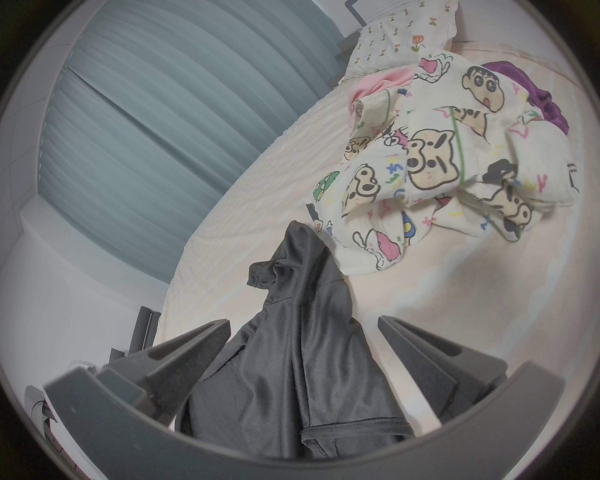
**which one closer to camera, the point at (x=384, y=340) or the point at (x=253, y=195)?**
the point at (x=384, y=340)

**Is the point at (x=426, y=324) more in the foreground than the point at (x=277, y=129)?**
yes

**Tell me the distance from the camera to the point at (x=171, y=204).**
1.272 m

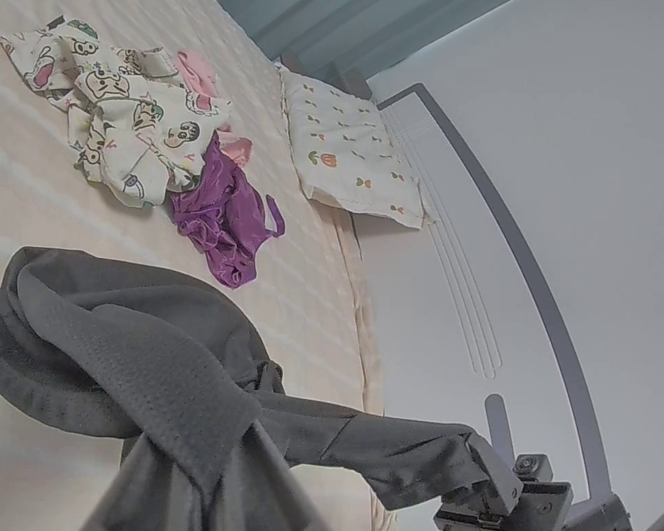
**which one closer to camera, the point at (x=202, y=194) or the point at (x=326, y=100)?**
the point at (x=202, y=194)

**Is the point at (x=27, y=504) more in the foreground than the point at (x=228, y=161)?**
yes

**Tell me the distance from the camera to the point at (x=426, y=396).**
0.814 m

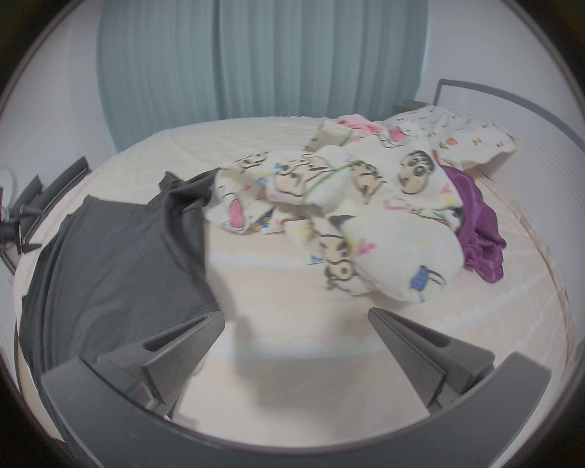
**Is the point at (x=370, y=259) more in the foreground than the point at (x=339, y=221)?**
yes

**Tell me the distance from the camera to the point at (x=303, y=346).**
0.100 m

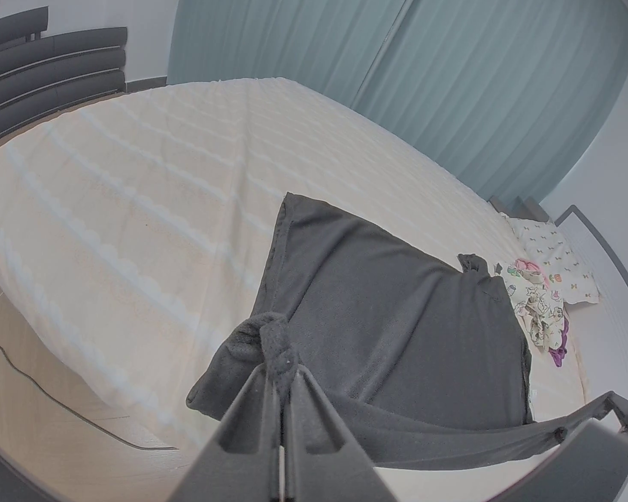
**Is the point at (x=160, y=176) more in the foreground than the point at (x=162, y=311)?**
no

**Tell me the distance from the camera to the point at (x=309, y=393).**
0.067 m

